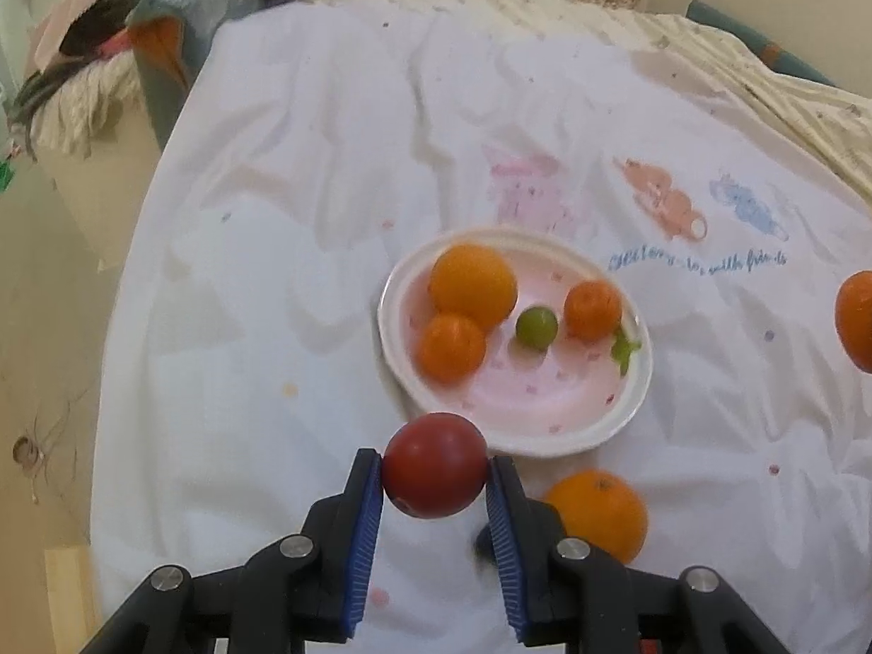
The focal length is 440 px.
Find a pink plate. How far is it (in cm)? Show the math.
Location: (561, 401)
Edge pixels: (393, 271), (638, 407)
Size in pixels = √((638 - 393)² + (407 - 271)²) = 280 px
Real size ≈ 19.5 cm
Distance = focal length · real size / size in pixels = 440 · 19.5 / 280 = 30.6 cm
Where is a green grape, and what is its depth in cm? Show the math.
Location: (537, 327)
Edge pixels: (529, 347), (545, 306)
Size in pixels = √((545 - 529)² + (347 - 306)²) = 44 px
Real size ≈ 3.2 cm
Distance = focal length · real size / size in pixels = 440 · 3.2 / 44 = 32.0 cm
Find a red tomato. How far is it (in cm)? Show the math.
Location: (436, 462)
Edge pixels: (434, 413), (434, 517)
Size in pixels = 517 - 413 = 104 px
Real size ≈ 2.9 cm
Distance = focal length · real size / size in pixels = 440 · 2.9 / 104 = 12.3 cm
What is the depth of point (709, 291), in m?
0.358
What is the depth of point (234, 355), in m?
0.252
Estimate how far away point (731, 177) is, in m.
0.481
